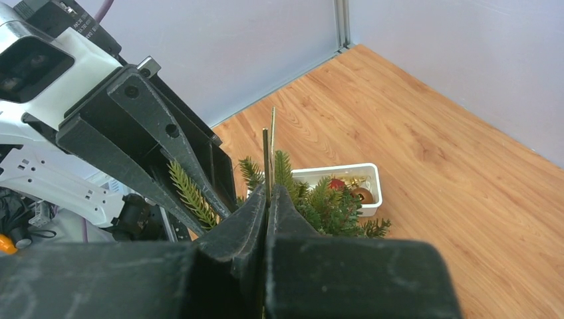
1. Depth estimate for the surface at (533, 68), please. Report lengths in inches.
~19.6 inches.
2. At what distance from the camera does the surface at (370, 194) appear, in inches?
~22.3 inches.
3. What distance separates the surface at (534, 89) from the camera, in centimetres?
~51.4 centimetres.
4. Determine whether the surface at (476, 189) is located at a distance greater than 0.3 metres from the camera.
Yes.
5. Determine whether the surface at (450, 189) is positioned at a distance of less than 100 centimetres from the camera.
Yes.
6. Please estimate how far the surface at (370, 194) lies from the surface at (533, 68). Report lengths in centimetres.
~35.7 centimetres.
